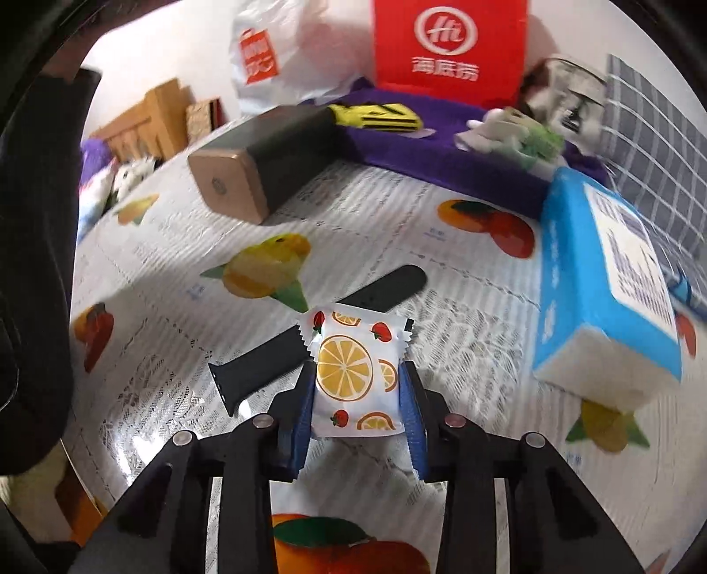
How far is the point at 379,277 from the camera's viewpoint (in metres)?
0.163

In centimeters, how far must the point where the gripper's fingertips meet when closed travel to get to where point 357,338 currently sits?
1.9

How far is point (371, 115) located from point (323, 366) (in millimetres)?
265

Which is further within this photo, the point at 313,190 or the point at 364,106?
the point at 364,106

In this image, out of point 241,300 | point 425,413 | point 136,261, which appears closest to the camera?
point 425,413

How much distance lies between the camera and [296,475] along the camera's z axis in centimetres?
6.5

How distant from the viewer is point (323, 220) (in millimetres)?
196

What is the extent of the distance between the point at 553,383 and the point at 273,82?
49.8 cm

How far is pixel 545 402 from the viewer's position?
110 millimetres

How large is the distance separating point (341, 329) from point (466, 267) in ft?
0.303

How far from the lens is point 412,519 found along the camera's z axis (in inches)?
3.38

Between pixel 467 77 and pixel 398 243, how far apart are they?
0.317m

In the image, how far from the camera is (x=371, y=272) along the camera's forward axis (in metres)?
0.164

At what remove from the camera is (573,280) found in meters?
0.096

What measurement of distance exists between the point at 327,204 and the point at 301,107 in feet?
0.360

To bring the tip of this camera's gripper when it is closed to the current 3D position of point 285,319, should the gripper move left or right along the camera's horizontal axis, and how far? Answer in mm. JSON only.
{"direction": "left", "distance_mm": 41}

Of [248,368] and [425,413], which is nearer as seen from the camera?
[425,413]

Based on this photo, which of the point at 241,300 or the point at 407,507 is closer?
the point at 407,507

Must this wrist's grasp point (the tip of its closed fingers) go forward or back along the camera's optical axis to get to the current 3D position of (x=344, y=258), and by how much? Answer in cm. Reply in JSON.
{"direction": "forward", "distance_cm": 4.3}

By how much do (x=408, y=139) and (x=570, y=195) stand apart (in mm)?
142

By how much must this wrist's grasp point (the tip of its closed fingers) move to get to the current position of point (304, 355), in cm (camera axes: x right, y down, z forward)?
(-2.8, -0.9, 0.3)

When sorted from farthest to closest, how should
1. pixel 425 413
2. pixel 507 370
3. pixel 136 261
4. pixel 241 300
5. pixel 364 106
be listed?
1. pixel 364 106
2. pixel 136 261
3. pixel 241 300
4. pixel 507 370
5. pixel 425 413

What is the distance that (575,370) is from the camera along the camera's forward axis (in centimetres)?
9.6

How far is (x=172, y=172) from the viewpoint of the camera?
0.293 metres

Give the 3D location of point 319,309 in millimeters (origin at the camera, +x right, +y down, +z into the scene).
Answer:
(-20, 5, 139)

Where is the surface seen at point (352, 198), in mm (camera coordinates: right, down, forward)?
(-5, -83, 211)

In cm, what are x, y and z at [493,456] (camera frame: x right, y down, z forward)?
(3.9, 4.5, 6.3)
